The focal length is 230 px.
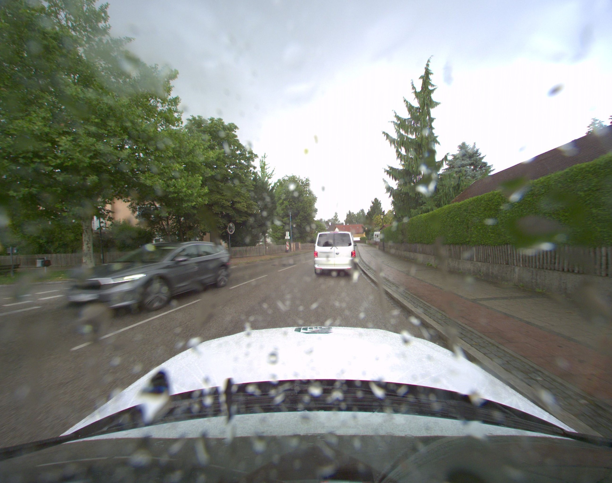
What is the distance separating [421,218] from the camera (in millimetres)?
12111

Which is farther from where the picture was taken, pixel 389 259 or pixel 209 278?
pixel 389 259

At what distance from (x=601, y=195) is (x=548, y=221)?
3.61 feet

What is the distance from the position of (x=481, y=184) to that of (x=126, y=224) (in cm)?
2712

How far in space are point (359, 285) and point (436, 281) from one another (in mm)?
2394

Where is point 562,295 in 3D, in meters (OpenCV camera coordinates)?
(5.28, 1.14, 4.80)

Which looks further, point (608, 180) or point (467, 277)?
point (467, 277)

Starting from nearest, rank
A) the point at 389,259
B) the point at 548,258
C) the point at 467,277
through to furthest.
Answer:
the point at 548,258 < the point at 467,277 < the point at 389,259

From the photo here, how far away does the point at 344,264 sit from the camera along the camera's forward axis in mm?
9590

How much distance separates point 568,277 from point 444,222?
4985 mm

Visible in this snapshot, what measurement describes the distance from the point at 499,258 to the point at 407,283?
2.61 metres

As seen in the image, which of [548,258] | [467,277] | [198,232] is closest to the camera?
[548,258]

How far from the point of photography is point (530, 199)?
5.51m

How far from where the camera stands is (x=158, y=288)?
216 inches

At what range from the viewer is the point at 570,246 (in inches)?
186

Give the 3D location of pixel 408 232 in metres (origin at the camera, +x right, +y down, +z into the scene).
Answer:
(6.19, -0.44, 14.41)

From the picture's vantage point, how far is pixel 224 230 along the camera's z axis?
19.8 meters

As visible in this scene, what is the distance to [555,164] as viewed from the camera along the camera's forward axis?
7968mm

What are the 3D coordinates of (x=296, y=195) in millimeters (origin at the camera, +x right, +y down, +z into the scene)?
(-2442, -7842, 40989)

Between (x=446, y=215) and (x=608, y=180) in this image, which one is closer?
(x=608, y=180)

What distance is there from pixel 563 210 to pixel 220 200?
17.1 metres

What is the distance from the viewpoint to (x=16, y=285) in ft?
30.6

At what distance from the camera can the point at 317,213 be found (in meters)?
54.3
